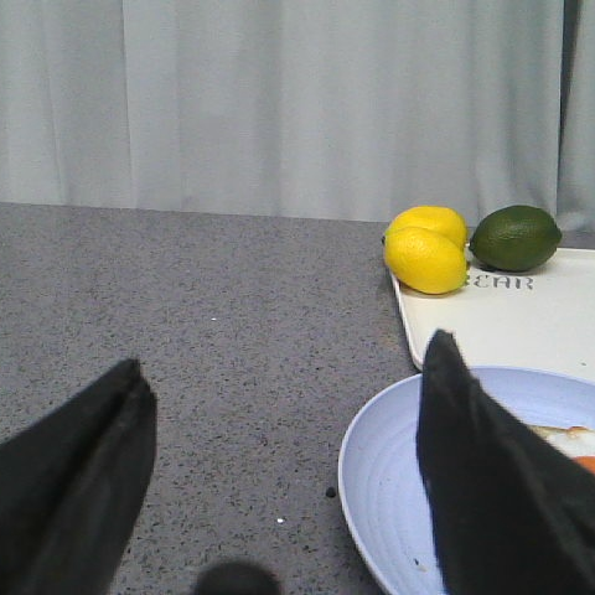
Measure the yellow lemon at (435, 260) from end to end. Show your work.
Actual span ≈ 7.2 cm
Edges: (384, 260), (465, 260)
Span in pixels = 465 - 384 = 81 px
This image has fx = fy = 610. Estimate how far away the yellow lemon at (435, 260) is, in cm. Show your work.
Depth = focal length × actual span / span in pixels = 610 × 7.2 / 81 = 54.2 cm
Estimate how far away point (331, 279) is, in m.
0.60
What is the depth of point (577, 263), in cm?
65.3
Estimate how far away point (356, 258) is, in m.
0.65
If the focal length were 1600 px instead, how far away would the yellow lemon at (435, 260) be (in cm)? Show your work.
Depth = focal length × actual span / span in pixels = 1600 × 7.2 / 81 = 142.2 cm
